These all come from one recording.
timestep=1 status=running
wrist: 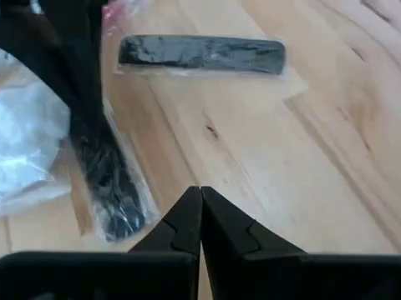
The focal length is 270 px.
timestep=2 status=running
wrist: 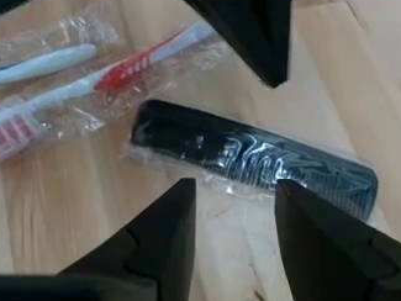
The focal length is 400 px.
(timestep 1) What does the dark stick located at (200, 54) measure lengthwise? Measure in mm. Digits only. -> 128
